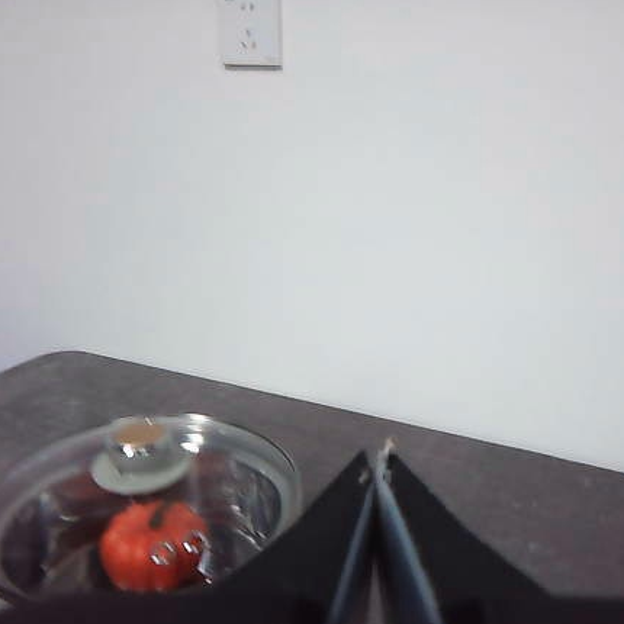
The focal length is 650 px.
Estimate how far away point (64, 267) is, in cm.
105.4
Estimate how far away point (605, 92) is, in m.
0.677
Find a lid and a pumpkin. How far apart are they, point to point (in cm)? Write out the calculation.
Lid: at (89, 539), depth ≈ 57.6 cm
Pumpkin: at (153, 540), depth ≈ 51.0 cm
Difference in the image plane ≈ 8.0 cm
Depth difference = 57.6 − 51.0 = 6.6 cm
Distance = √(difference in the image plane² + depth difference²) = √(8.0² + 6.6²) = 10.4 cm
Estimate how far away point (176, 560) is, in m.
0.514
